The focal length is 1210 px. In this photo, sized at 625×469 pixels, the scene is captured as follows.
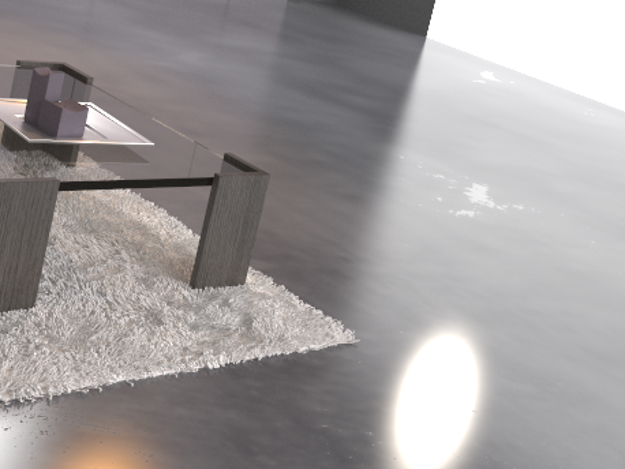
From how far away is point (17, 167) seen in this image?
2433mm

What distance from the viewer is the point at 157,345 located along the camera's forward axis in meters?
2.42

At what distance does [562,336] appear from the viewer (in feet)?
9.97

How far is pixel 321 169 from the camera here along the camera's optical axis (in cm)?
400

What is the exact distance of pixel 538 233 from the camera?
152 inches

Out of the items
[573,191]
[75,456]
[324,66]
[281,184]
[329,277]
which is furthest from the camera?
[324,66]

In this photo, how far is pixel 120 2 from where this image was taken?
6.23 meters

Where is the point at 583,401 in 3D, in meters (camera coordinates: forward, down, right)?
(2.69, 0.36, 0.59)

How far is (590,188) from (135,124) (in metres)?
2.27

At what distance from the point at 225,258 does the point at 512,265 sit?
1058mm

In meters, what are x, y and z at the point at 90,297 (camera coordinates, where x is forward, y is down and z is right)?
(2.57, 0.13, -0.46)

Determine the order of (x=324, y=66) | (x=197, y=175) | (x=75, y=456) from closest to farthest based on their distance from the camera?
(x=75, y=456) < (x=197, y=175) < (x=324, y=66)

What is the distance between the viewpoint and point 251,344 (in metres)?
2.56

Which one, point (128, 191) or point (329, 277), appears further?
point (128, 191)

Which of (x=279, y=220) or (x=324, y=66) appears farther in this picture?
(x=324, y=66)

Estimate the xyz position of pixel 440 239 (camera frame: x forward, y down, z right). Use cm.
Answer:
(357, 1, 37)

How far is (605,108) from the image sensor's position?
260 inches

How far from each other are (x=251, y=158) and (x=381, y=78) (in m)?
2.07

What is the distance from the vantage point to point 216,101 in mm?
4583

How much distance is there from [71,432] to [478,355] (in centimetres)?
106

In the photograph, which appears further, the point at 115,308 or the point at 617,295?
the point at 617,295

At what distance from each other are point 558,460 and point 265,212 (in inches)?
51.3

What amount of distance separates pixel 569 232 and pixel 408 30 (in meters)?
4.02
